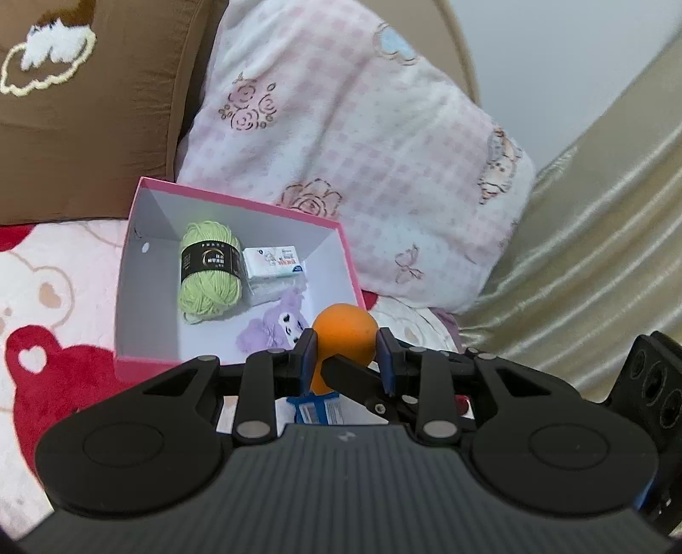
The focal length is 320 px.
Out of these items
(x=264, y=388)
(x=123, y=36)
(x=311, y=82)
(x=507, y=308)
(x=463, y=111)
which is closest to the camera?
(x=264, y=388)

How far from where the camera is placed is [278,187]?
0.420 metres

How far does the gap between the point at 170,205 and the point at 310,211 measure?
19.9cm

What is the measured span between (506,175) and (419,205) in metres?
0.195

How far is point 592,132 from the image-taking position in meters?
0.680

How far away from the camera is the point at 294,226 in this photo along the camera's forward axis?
1.451 feet

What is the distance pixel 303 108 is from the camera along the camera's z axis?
0.362 metres

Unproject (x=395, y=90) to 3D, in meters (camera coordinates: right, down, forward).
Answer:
(0.069, -0.233, 0.381)

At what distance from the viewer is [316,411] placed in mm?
371

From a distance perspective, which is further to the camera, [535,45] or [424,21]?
[535,45]

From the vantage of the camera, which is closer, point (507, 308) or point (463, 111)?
point (463, 111)

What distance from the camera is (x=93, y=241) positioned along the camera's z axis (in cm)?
31.8

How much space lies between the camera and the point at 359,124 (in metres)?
0.402

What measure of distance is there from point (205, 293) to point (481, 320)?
89.4cm

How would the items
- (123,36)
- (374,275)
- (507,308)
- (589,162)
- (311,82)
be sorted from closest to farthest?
(123,36) → (311,82) → (374,275) → (589,162) → (507,308)

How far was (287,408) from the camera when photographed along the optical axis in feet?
1.235

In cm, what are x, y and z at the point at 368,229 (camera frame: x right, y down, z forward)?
(3.8, -5.4, 51.0)

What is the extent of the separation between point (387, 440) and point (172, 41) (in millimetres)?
404

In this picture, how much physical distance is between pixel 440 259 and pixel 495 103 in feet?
1.264

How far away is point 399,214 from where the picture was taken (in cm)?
51.6

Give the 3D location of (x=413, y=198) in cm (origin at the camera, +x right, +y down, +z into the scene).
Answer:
(11.2, -10.4, 50.0)

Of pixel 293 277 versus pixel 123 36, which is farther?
pixel 293 277

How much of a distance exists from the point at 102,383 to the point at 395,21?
0.598 m
